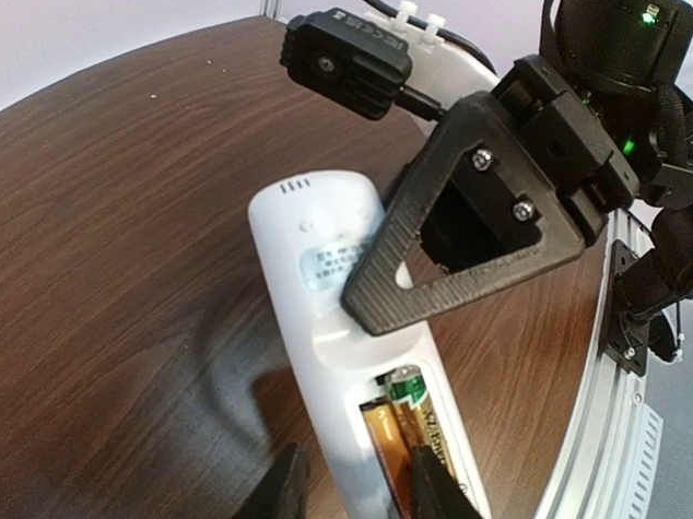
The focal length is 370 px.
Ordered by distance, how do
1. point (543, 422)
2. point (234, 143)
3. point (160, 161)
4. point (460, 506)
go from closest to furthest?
point (460, 506)
point (543, 422)
point (160, 161)
point (234, 143)

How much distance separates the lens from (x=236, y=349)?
0.225 meters

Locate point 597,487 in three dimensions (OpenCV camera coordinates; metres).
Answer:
(0.202, 0.183, 0.209)

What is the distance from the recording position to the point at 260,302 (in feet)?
0.820

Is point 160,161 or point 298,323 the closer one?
point 298,323

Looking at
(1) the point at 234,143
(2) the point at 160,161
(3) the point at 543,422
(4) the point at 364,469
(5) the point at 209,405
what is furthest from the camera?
(1) the point at 234,143

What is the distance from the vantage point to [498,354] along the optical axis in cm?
26.8

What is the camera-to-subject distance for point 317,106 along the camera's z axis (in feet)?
1.362

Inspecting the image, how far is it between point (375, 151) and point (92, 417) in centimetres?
35.1

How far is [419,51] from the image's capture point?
13.6 centimetres

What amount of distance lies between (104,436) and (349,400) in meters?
0.177

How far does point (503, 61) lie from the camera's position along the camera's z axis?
18.47 inches

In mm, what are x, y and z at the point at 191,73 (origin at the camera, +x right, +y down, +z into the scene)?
(-202, -243, 412)

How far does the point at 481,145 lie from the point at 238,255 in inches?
8.05

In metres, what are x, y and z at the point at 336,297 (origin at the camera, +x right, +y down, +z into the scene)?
(-0.003, 0.011, 0.101)

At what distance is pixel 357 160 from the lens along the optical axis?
1.205ft

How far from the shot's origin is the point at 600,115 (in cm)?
14.1

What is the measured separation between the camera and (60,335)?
0.196 m

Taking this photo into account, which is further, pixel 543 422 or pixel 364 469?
pixel 543 422

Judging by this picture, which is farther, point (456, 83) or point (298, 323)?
point (456, 83)

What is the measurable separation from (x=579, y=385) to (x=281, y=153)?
35.2cm

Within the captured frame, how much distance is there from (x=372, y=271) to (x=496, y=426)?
0.664 ft

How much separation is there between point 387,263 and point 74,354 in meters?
0.221
